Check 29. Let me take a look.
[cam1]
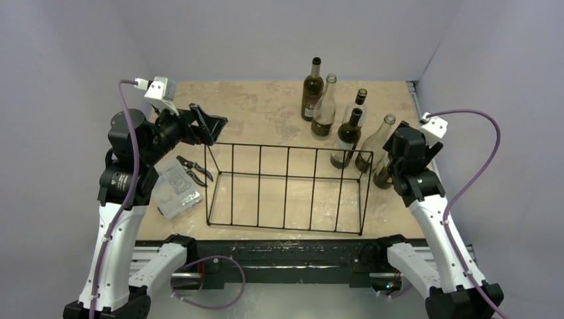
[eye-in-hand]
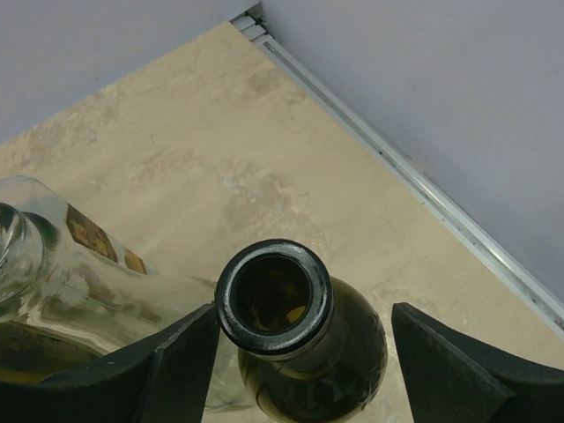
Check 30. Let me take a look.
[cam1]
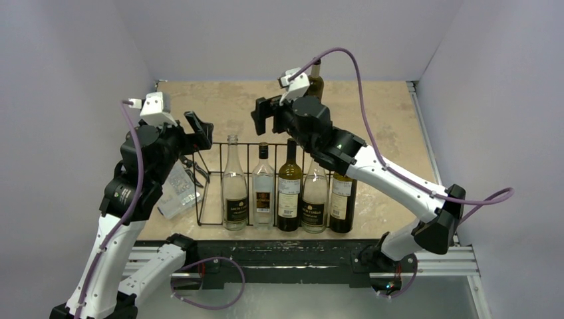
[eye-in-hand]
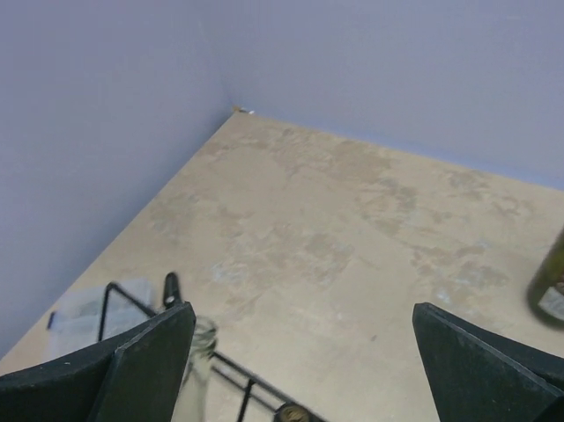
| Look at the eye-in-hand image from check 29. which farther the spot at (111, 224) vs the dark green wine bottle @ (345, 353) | the spot at (111, 224) |
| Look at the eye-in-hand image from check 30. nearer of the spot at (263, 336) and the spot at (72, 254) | the spot at (263, 336) |
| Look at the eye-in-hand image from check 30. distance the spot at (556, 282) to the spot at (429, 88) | 32.9 centimeters |
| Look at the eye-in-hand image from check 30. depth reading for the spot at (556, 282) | 37.7 centimeters |
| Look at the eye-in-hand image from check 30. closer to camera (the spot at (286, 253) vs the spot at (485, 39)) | the spot at (485, 39) |
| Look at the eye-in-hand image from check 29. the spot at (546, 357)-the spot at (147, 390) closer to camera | the spot at (147, 390) |
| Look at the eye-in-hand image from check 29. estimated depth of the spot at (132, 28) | 54.1 centimeters |
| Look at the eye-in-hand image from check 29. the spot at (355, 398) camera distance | 16.0 centimeters |
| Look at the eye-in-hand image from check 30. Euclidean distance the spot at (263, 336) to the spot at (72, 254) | 38.3 centimeters |
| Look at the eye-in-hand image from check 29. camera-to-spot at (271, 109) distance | 50.6 centimeters |
